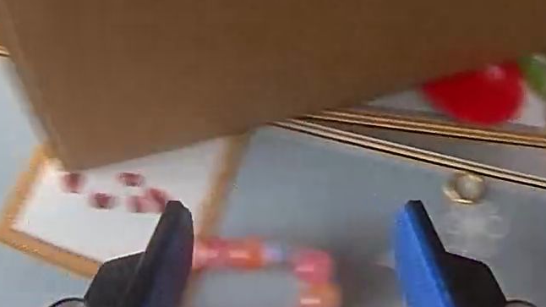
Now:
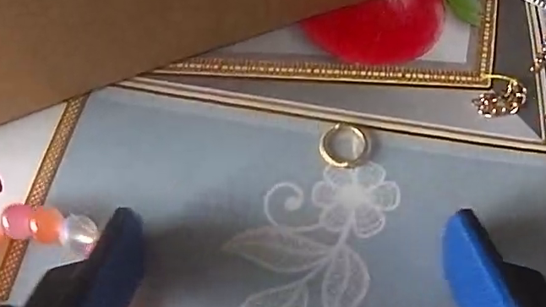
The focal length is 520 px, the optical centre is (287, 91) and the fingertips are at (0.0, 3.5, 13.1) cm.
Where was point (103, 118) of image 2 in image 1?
[267, 152]
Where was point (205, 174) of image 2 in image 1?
[358, 204]
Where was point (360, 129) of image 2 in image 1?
[472, 174]
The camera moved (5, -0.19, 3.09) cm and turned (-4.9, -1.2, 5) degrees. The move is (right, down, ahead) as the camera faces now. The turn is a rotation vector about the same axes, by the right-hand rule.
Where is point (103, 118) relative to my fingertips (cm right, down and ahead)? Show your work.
In image 1: (267, 152)
Lens distortion: small
Without the rotation = (267, 152) rotated by (4.9, 1.2, -5) degrees = (281, 108)
Parallax in x = 281 - 103 = 178 px
Pixels from centre = 281 - 287 = -6 px
Depth = (focal length * move right - pixels from centre * move ahead) / parallax = (520 * 5 - (-6) * 3.09) / 178 = (2600 - (-18.54)) / 178 = 2618.54 / 178 = 14.7 cm
Right of the camera ≈ -5.5 cm
Down from the camera ≈ 0.8 cm
From the fingertips = (right, down, depth) - fingertips = (-5.5, 0.8, 14.7) - (0.0, 3.5, 13.1) = (-5.5, -2.7, 1.6) cm
If I closed now, would that point be between the fingertips? no
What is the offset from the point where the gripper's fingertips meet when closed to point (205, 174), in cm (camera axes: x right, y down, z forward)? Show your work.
In image 1: (358, 204)
Lens distortion: small
Without the rotation = (358, 204) rotated by (4.9, 1.2, -5) degrees = (376, 152)
Parallax in x = 376 - 205 = 171 px
Pixels from centre = 376 - 287 = 89 px
Depth = (focal length * move right - pixels from centre * move ahead) / parallax = (520 * 5 - 89 * 3.09) / 171 = (2600 - 275.01) / 171 = 2324.99 / 171 = 13.6 cm
Right of the camera = (x - centre x) * depth / focal length = (205 - 287) * 13.6 / 520 = -2.1 cm
Down from the camera = (y - centre y) * depth / focal length = (174 - 91) * 13.6 / 520 = 2.2 cm
From the fingertips = (right, down, depth) - fingertips = (-2.1, 2.2, 13.6) - (0.0, 3.5, 13.1) = (-2.1, -1.3, 0.5) cm
If I closed now, would that point be between the fingertips? maybe
